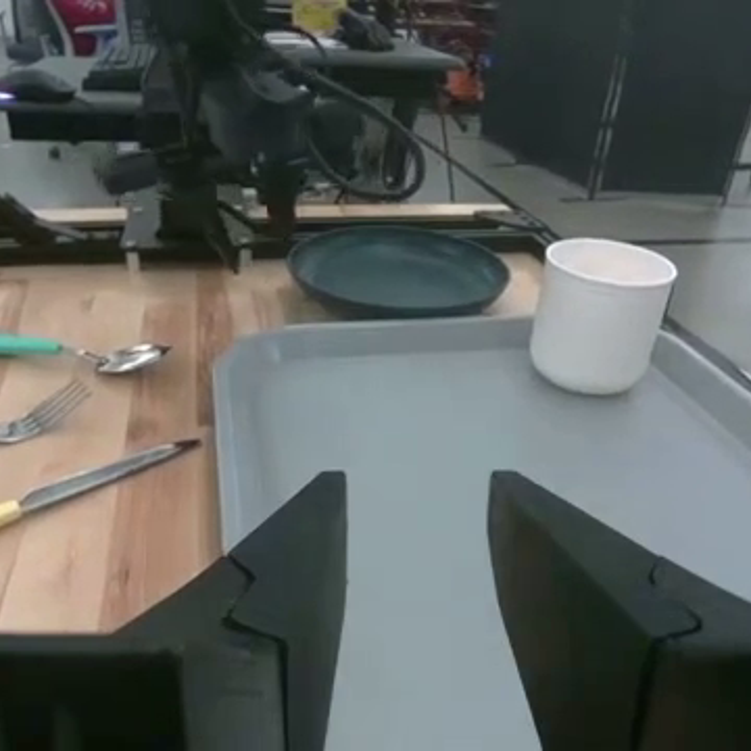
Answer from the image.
the dark plate depth estimate: 657 millimetres
the white cup width, estimated: 79 millimetres
lens-to-tray distance: 462 millimetres
